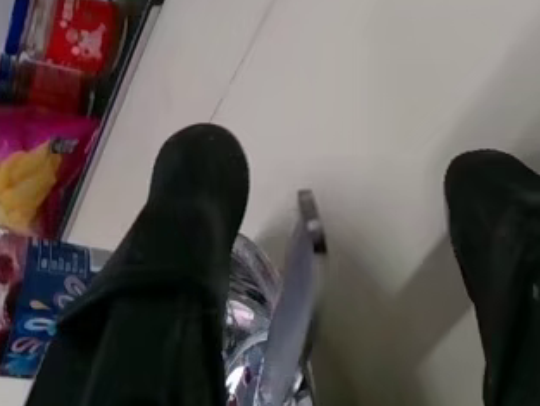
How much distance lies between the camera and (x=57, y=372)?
0.066m

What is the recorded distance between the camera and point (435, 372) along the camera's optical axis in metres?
0.117

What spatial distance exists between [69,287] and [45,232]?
1.006ft

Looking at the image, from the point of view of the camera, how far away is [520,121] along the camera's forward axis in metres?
0.113

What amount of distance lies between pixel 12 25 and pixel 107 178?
14.0 centimetres

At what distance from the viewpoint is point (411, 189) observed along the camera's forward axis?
0.136 metres

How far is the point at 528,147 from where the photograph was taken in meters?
0.110

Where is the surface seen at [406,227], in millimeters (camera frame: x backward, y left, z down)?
(-135, -27, 5)

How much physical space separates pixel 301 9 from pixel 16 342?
0.176 m

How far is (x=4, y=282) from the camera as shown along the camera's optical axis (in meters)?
0.284

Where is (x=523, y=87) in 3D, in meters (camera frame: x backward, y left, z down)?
(-0.114, -0.043, -0.020)

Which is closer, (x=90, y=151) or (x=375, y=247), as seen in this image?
(x=375, y=247)

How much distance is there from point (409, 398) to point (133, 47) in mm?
368

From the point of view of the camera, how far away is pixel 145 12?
1.408ft

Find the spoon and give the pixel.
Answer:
(288, 308)

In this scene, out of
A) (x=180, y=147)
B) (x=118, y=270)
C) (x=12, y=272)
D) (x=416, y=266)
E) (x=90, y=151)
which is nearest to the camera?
(x=118, y=270)

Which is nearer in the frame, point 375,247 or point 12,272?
point 375,247

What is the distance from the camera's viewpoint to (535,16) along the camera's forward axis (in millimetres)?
115
